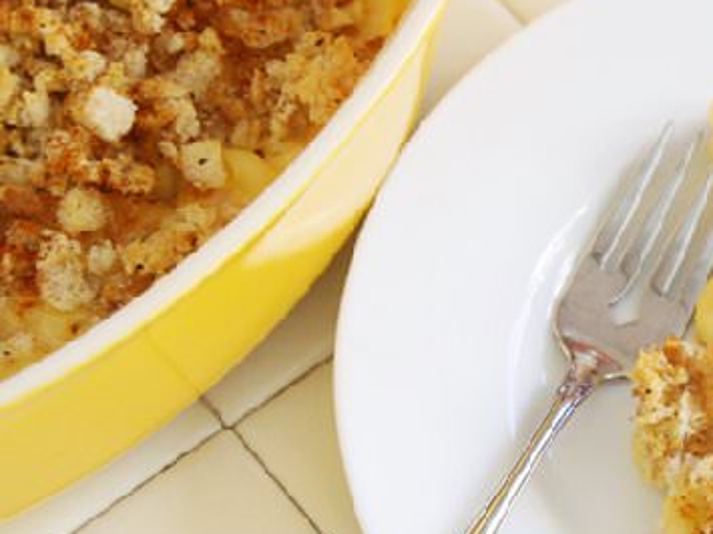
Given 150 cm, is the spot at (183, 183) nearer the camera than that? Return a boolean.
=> True
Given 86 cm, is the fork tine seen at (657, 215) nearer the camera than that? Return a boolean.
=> True
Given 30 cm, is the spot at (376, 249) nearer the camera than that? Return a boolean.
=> False
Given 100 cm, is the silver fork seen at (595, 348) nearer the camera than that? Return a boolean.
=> True
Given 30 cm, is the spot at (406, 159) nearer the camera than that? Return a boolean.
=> False
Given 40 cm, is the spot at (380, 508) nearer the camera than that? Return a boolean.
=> False
